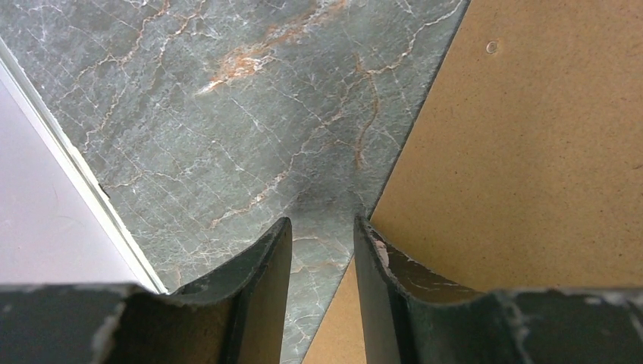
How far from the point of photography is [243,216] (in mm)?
164

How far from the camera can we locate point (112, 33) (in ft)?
0.440

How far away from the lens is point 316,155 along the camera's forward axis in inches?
5.49

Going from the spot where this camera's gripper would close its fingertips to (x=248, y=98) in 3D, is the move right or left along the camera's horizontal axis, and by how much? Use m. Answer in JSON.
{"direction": "left", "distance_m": 0.030}

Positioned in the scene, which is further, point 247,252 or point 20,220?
point 20,220

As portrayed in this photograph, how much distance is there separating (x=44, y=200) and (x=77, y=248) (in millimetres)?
42

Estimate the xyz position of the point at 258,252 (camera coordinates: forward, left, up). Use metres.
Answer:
(0.099, 0.021, -0.021)

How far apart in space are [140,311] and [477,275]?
0.148 m

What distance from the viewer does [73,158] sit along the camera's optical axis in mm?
173

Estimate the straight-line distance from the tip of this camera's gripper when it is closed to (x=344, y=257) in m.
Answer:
0.025

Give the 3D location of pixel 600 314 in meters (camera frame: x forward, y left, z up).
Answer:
(0.032, -0.027, -0.013)

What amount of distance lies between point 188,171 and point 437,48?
122 mm

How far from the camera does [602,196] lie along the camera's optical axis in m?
0.122

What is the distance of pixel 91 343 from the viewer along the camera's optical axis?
30mm

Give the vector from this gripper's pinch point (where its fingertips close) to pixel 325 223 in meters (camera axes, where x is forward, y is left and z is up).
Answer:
(0.006, -0.001, 0.000)

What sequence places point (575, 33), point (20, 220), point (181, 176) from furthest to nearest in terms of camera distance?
point (20, 220) > point (181, 176) > point (575, 33)

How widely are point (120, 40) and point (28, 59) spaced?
0.053 meters

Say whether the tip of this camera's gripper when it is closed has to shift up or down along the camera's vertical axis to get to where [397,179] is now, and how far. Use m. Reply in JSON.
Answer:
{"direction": "up", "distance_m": 0.020}

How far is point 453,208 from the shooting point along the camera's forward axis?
13.7 cm

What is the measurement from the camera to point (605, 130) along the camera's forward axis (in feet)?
0.366

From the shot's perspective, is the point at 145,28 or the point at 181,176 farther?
the point at 181,176

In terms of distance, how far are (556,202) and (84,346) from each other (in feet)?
0.487

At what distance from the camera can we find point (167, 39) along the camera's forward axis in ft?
0.428

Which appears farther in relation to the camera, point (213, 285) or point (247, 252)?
point (247, 252)

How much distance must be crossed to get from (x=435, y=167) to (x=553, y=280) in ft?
0.246

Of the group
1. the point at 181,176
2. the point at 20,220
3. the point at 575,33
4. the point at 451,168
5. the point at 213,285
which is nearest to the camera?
the point at 213,285

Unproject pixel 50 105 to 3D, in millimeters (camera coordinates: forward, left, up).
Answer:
(158, 135, 38)
